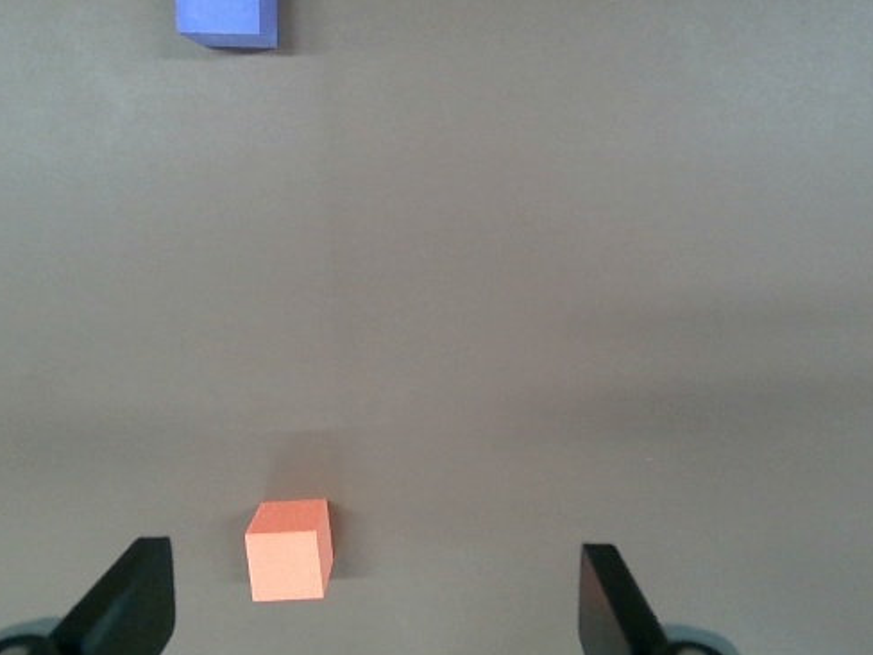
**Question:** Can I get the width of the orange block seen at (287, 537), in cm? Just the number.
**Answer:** 7.1

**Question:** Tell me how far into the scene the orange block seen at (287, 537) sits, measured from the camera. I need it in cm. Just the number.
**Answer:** 57.5

